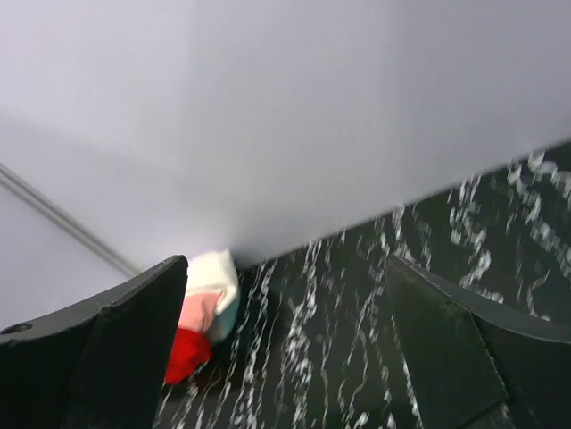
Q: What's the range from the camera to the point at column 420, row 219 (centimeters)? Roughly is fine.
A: 67cm.
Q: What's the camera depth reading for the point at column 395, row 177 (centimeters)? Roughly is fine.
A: 69cm.
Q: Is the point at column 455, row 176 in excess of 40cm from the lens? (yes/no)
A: Yes.
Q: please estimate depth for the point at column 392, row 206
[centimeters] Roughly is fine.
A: 74cm.
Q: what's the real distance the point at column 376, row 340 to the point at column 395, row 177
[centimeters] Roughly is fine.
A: 32cm.
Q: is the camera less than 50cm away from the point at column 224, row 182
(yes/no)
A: No.
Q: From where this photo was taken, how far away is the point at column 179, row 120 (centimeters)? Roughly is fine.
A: 68cm.
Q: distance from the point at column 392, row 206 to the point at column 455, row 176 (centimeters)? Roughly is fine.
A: 14cm.
